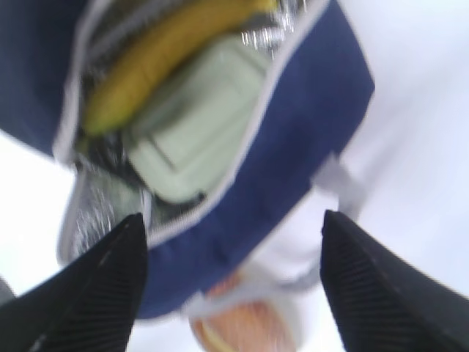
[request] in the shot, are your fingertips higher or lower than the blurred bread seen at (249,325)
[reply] higher
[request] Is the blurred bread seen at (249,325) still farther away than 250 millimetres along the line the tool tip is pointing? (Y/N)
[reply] N
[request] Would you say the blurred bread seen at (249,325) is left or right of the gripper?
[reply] right
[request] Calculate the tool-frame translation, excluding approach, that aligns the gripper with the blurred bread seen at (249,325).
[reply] 14 millimetres right, 161 millimetres down
